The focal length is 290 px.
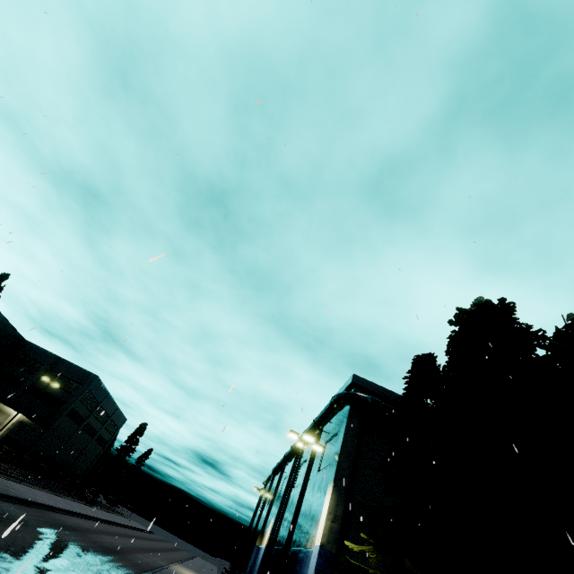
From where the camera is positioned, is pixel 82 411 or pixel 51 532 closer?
pixel 51 532

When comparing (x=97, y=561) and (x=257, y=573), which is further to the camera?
(x=257, y=573)

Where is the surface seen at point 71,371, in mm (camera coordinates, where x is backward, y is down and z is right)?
(-50938, 15042, -38283)

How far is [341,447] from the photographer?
19.7 metres

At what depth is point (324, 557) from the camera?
51.6ft

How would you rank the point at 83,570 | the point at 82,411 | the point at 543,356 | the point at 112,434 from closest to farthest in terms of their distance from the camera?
the point at 543,356
the point at 83,570
the point at 82,411
the point at 112,434

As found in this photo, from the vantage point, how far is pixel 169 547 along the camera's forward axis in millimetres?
54875

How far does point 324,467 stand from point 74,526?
22.5m

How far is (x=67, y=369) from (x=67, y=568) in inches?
1848

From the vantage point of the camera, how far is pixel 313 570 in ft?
50.3

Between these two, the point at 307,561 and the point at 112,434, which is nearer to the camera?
the point at 307,561

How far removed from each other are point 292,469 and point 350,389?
19572mm

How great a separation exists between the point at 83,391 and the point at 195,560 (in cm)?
3599

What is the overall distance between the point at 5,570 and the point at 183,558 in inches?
2090

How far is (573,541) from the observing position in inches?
245

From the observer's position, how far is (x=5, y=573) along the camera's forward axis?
999cm

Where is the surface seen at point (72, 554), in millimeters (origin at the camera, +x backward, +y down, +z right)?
(-16375, 15275, -12256)

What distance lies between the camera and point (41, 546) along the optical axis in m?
14.9

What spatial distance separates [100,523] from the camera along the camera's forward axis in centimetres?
3541

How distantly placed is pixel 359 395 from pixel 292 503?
16.7m

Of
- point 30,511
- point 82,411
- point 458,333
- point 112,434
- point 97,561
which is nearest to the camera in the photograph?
point 458,333

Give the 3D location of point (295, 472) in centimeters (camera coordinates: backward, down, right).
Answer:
(-1789, 1155, 53)

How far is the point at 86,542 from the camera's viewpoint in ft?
70.3
